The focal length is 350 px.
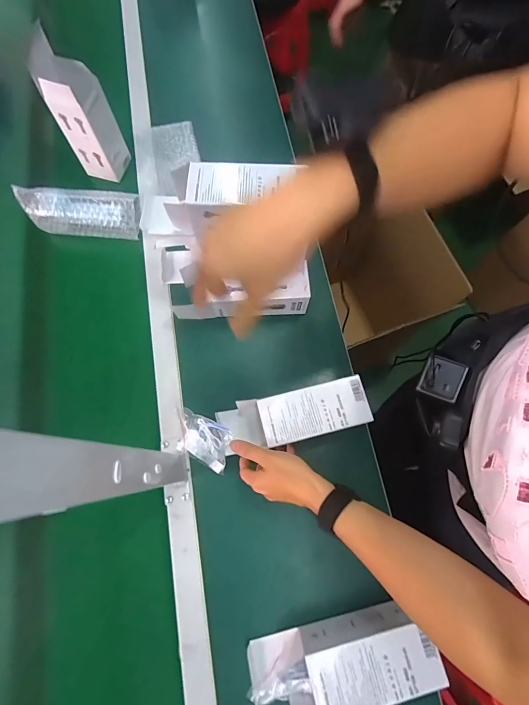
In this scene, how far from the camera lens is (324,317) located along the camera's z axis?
24.91 inches

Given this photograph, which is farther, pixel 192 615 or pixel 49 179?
pixel 49 179

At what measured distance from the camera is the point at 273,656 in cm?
46.9

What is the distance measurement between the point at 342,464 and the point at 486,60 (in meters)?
0.839

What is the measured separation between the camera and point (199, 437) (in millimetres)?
559

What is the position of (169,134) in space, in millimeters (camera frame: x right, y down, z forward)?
(-198, -458, 725)

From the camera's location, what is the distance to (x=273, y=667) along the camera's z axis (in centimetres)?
46.2

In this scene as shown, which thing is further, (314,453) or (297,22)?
(297,22)

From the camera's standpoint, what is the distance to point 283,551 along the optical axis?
526 mm

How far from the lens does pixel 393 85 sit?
0.779m

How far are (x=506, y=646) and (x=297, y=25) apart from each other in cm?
192.2

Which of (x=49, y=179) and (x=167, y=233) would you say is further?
(x=49, y=179)

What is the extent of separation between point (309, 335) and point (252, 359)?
0.373 ft

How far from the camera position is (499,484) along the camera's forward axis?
23.7 cm

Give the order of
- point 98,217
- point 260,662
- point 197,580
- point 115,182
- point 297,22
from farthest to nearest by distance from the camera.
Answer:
1. point 297,22
2. point 115,182
3. point 98,217
4. point 197,580
5. point 260,662

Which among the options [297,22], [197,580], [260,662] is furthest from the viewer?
[297,22]

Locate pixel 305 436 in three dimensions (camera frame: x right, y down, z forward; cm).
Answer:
(6.0, 12.2, 50.3)

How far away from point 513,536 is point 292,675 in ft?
1.368

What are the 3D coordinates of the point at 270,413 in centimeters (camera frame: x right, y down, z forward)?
(0.8, 9.1, 51.6)

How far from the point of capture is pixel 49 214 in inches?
24.21

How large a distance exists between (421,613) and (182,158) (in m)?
0.829

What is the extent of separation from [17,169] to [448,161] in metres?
0.913

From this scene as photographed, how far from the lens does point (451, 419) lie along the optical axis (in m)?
0.408
